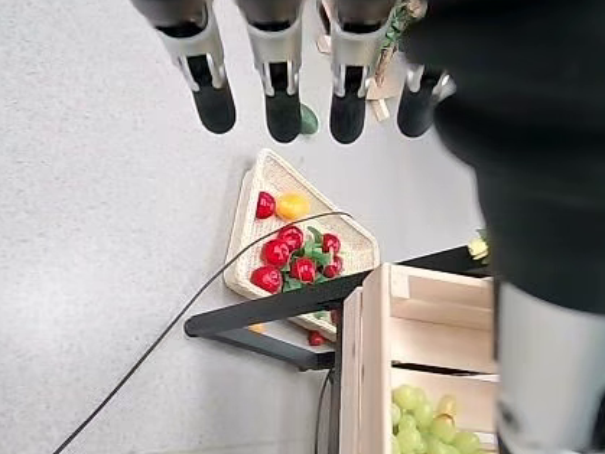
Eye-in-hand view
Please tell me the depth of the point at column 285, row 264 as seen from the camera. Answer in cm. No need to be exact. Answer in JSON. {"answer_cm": 99}
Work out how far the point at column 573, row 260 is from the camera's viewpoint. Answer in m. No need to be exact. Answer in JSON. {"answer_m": 0.06}
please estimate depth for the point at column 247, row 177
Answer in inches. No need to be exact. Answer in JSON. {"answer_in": 40}
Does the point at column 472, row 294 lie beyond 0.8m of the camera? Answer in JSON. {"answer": false}
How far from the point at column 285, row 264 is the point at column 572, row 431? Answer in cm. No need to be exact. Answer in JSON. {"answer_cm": 92}
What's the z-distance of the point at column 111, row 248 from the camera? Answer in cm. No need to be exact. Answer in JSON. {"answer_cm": 76}
